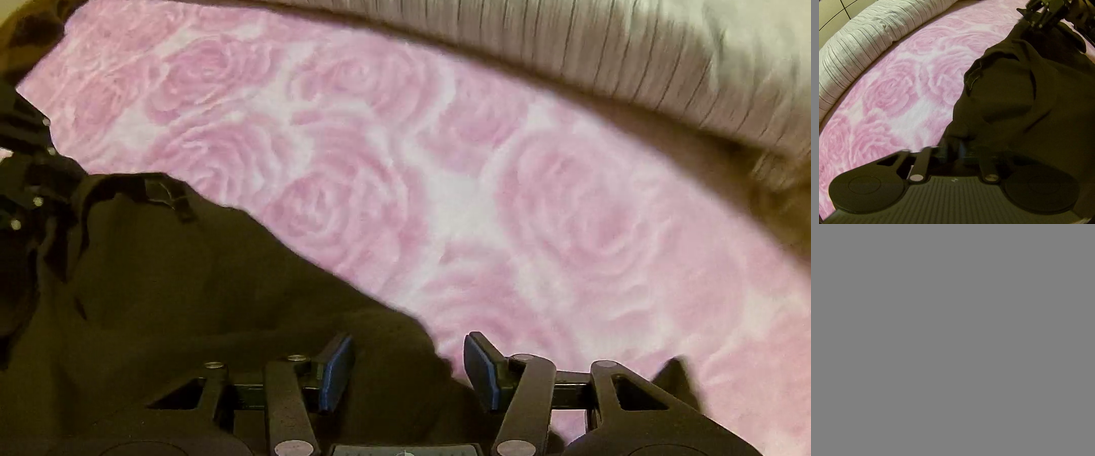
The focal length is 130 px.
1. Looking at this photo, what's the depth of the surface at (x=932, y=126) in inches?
approximately 7 inches
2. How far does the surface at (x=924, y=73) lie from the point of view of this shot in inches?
approximately 9 inches
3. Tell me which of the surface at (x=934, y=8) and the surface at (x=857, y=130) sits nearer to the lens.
the surface at (x=857, y=130)
